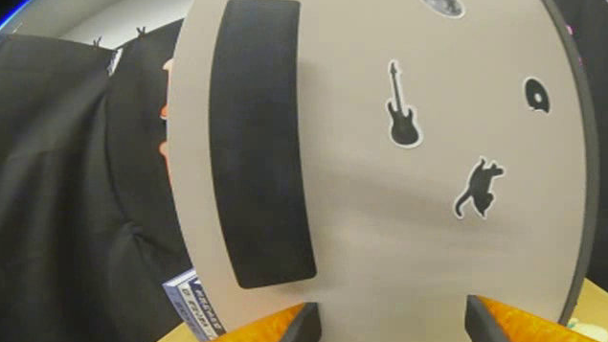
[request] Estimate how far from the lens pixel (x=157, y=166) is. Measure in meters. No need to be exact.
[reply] 1.08 metres
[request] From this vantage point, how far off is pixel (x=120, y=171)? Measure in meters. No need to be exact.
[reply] 1.10 metres
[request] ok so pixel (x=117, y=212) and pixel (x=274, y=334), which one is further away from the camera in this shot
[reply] pixel (x=117, y=212)
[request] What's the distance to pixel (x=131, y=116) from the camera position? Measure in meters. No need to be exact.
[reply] 1.10 metres
